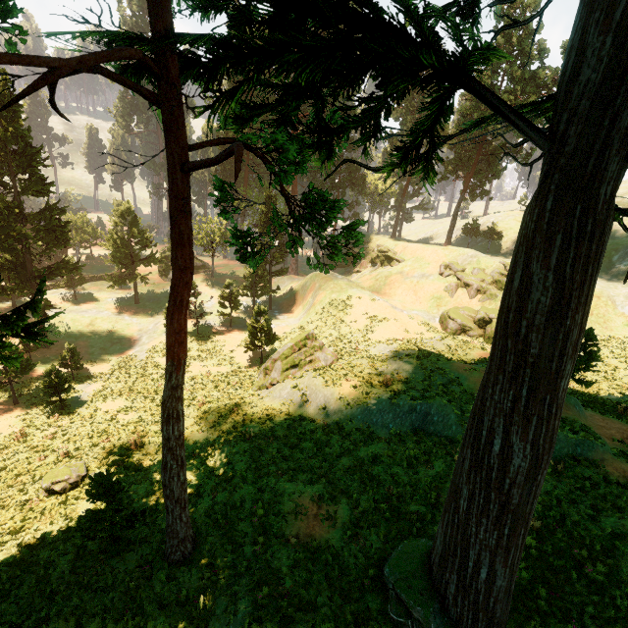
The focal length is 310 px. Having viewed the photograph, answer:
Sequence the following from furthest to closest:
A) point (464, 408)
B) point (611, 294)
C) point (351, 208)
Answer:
1. point (351, 208)
2. point (611, 294)
3. point (464, 408)

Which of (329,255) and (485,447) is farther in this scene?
(329,255)

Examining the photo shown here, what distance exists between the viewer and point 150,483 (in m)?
14.5

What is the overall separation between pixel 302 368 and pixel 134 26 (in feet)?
307

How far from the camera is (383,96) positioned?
618cm

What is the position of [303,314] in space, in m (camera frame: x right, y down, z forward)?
(-1.41, 0.07, 43.09)

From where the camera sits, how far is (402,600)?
8.20 meters

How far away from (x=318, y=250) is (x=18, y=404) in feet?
207

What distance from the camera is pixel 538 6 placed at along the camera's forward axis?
119 feet

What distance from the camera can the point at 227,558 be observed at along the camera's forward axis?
424 inches

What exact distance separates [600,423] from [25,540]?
25.8 metres

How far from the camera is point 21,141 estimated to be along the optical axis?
1059 inches

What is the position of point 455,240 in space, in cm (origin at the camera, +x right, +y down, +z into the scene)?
(2915, -1503, 6456)

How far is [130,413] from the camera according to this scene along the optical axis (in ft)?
70.3

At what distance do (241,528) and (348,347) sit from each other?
2059 centimetres

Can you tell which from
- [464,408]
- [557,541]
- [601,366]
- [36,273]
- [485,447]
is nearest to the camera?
[485,447]

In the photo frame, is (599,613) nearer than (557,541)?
Yes

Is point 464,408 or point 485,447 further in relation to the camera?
point 464,408

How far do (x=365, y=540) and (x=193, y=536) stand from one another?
618 centimetres

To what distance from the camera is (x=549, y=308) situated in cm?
550

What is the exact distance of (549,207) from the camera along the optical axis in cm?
530

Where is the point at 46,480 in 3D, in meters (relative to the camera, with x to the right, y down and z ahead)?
(-12.16, 7.56, 14.28)

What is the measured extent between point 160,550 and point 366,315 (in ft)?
93.4
